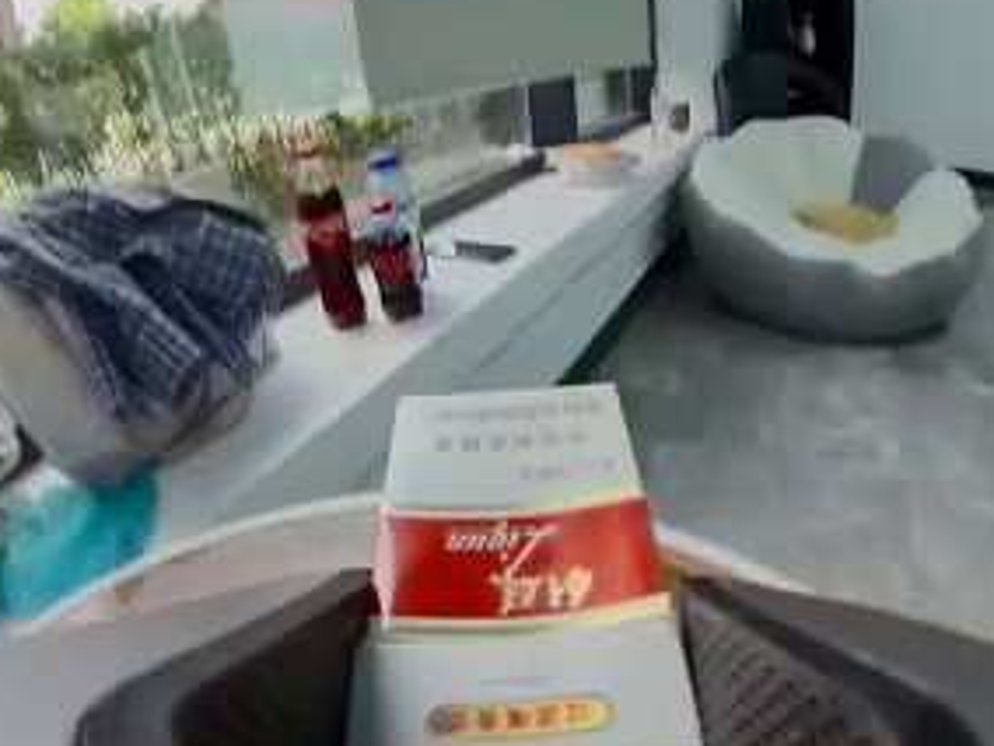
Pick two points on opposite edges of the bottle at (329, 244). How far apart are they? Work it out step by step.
Real size ≈ 24.7 cm
Edges: (303, 140), (350, 327)
Size in pixels = √((350 - 303)² + (327 - 140)²) = 193 px
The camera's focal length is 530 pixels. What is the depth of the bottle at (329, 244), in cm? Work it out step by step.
Distance from the camera = focal length × real size / size in pixels = 530 × 24.7 / 193 = 67.8 cm
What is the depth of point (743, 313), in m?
1.416
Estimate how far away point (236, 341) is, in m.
0.506
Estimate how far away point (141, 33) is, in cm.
49.6
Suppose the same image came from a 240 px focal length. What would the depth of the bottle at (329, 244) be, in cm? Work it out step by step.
Distance from the camera = focal length × real size / size in pixels = 240 × 24.7 / 193 = 30.7 cm
